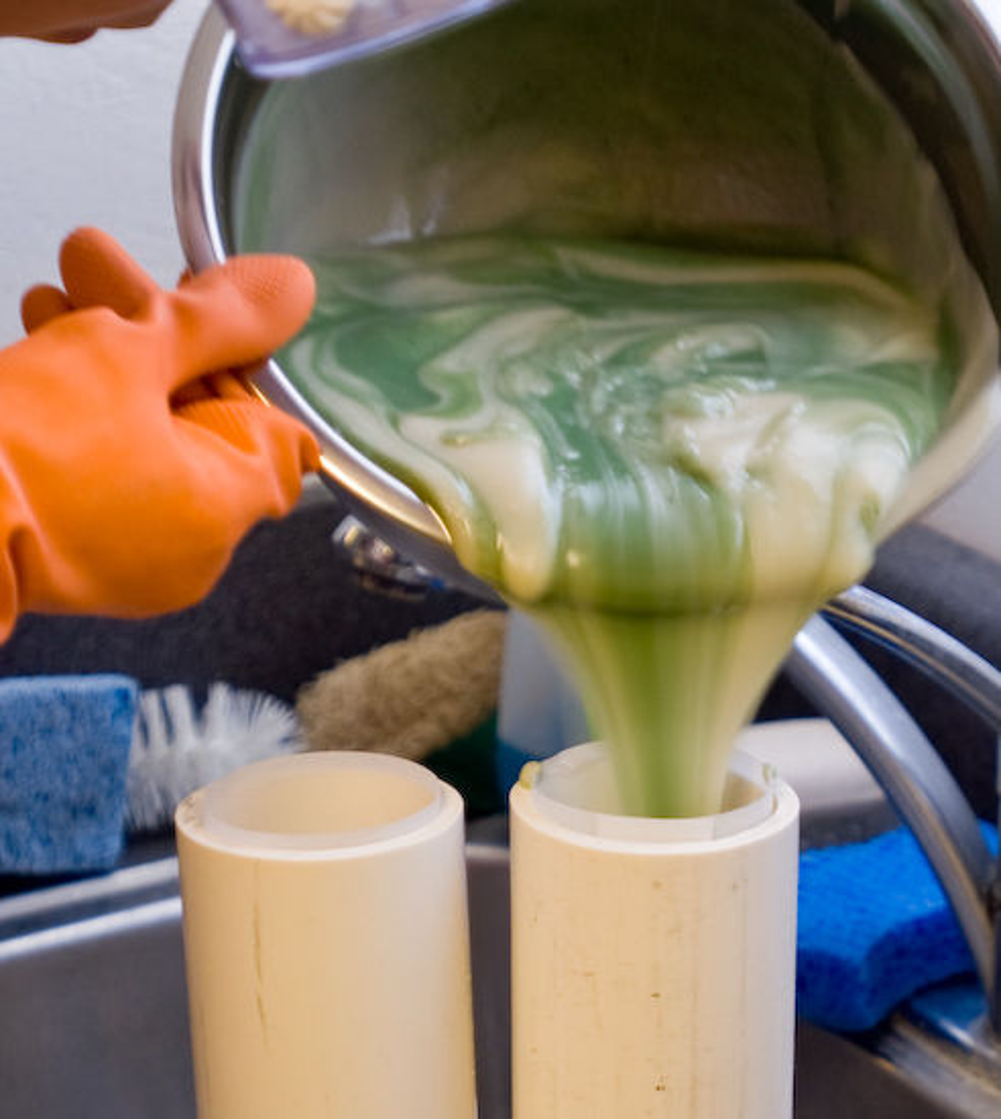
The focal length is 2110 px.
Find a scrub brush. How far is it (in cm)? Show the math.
Location: (198, 745)
Edges: (127, 784), (281, 702)
Size in pixels = sqrt((281 - 127)^2 + (784 - 702)^2) = 174 px
Real size: about 6.0 cm
Distance from the camera = focal length * real size / size in pixels = 2110 * 6.0 / 174 = 72.8 cm
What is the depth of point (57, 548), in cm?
46.4
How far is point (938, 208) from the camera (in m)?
0.544
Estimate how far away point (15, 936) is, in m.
0.640
